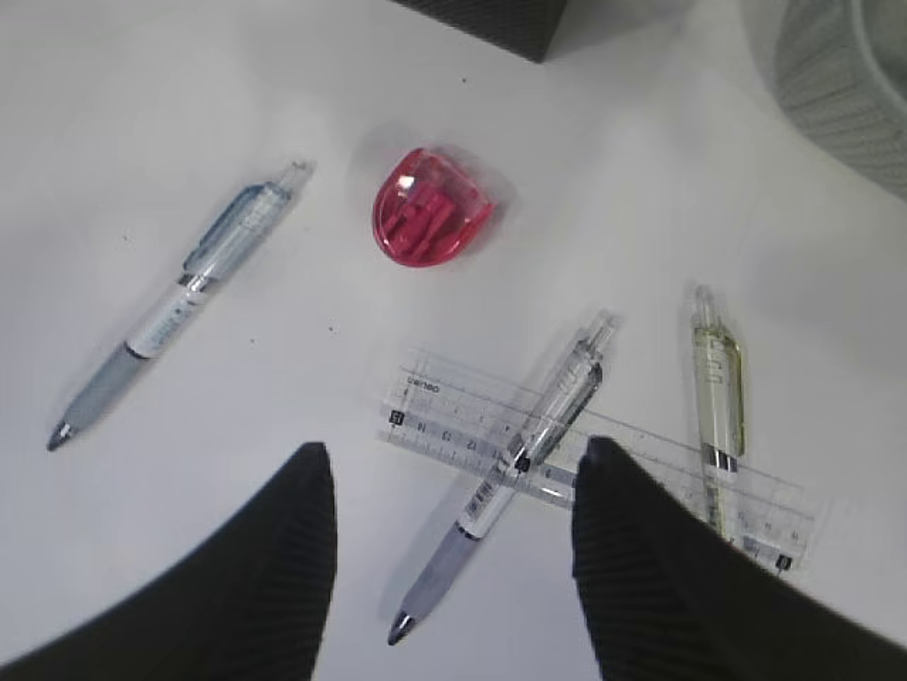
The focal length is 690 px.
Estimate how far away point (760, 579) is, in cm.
7.7
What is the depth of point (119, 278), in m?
0.276
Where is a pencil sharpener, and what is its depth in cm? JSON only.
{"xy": [432, 209], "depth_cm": 24.9}
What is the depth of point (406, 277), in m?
0.266
